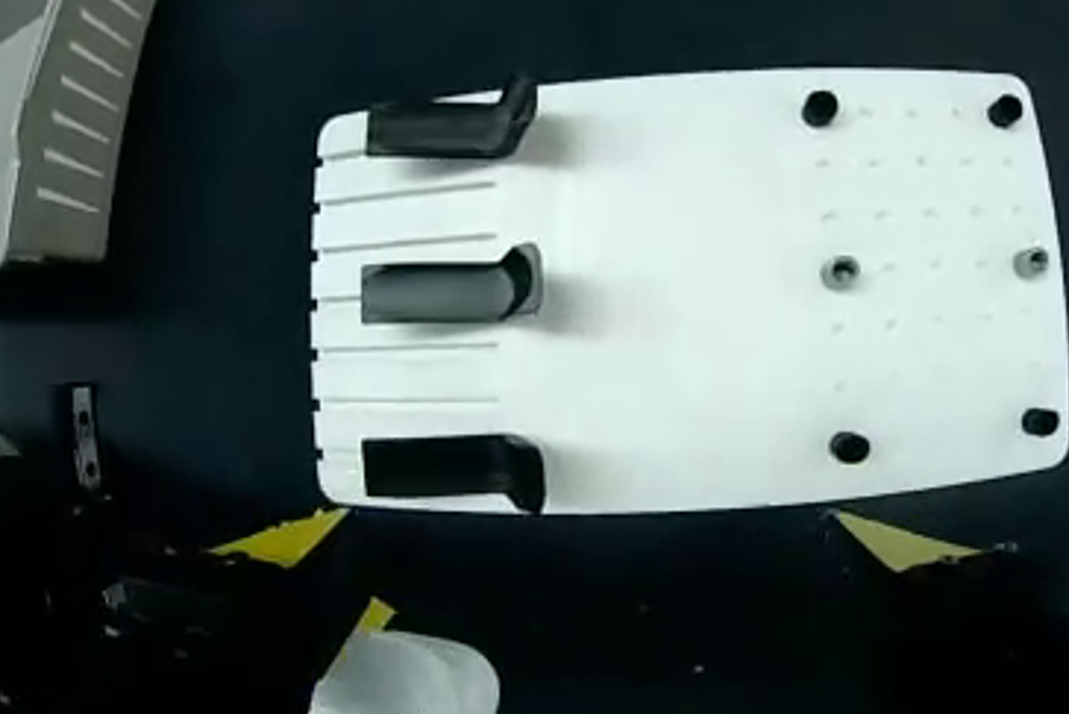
Measured across, the white board near (x=817, y=354) comes to 16 cm.
The z-distance from the camera to the white earbud case near (x=397, y=706) is 10 cm.
The depth at the white board near (x=817, y=354) is 20 cm.
